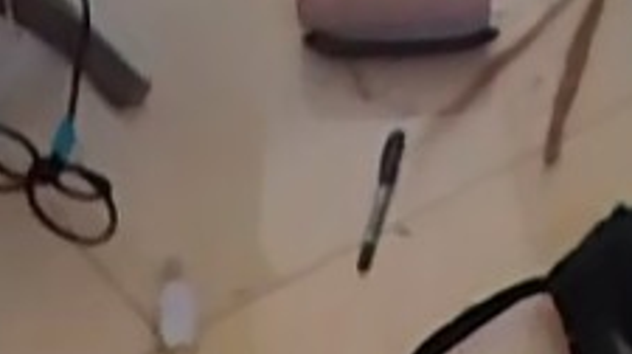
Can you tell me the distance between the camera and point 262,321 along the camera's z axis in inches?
42.57

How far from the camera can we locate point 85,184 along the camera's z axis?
105.7cm

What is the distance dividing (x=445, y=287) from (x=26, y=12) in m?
0.367

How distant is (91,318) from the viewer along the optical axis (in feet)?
3.410

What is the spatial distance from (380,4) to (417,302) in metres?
0.264

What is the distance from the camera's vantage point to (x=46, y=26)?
1.213m

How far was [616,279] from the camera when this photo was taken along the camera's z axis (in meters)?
1.067

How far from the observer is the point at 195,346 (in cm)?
104.8

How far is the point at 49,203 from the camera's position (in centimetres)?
105.1

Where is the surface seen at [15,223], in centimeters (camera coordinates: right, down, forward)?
(-19.8, 3.1, 106.0)

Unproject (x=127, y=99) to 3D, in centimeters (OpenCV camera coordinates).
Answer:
(-16.0, -6.5, 137.3)

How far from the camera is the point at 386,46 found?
1.286m

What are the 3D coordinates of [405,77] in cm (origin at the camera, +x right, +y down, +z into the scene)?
(7.2, -8.0, 128.3)

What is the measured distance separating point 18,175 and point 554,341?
36.3cm

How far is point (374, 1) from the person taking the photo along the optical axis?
1.297 metres
